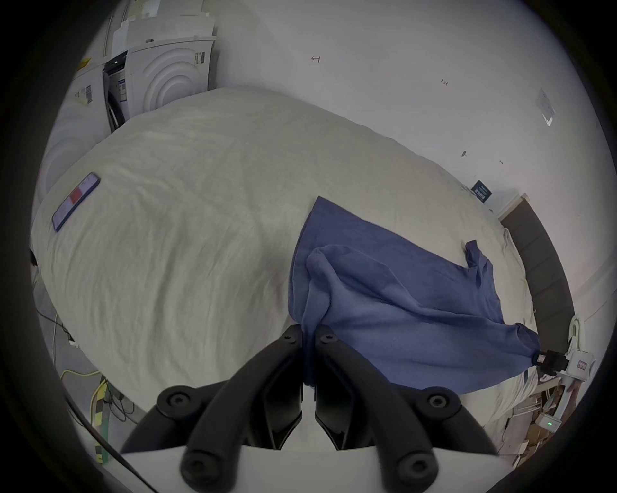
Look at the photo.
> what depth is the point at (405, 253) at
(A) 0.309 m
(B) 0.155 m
(A) 0.309 m
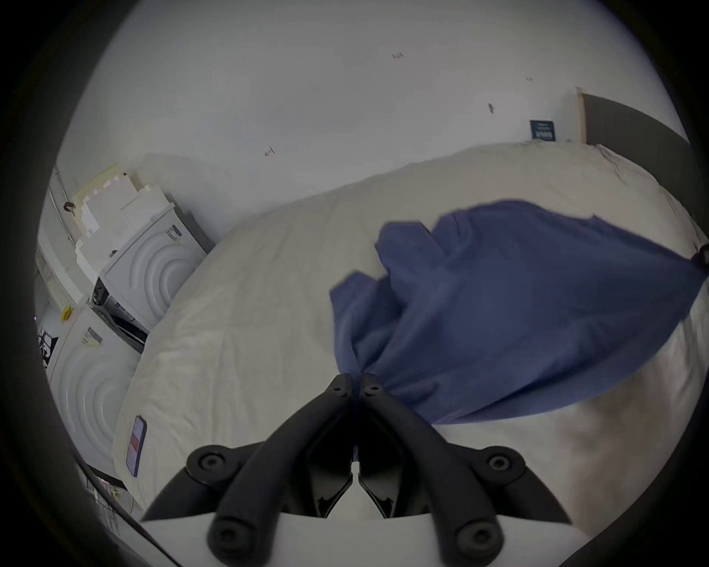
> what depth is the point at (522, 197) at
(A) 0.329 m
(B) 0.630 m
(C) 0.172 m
(A) 0.329 m
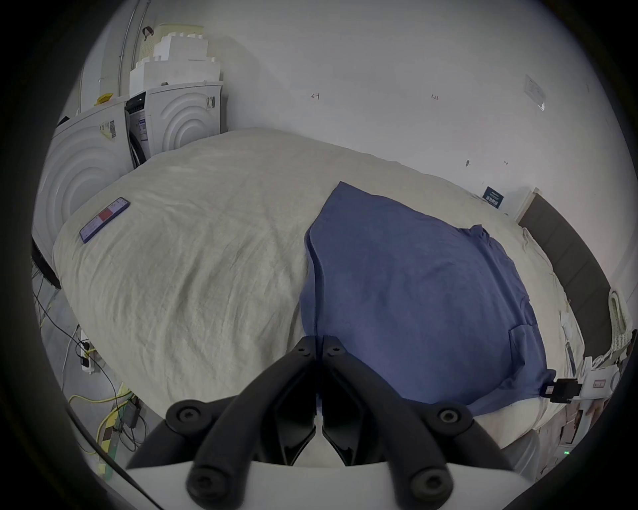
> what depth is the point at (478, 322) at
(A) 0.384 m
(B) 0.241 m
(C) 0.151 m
(B) 0.241 m
